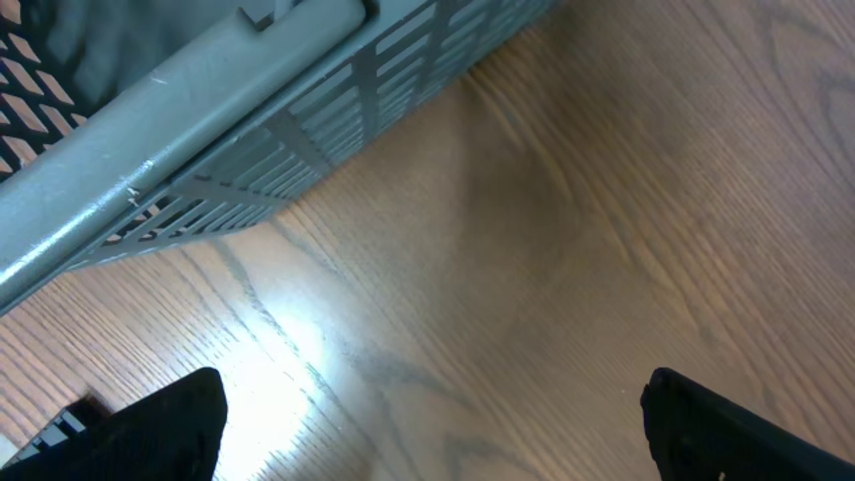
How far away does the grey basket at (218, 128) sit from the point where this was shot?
Roughly 8cm from the viewpoint.

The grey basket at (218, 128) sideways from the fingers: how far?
Looks like 4cm to the left.

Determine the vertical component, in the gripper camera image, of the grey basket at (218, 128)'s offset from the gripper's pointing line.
6cm up relative to the gripper axis.

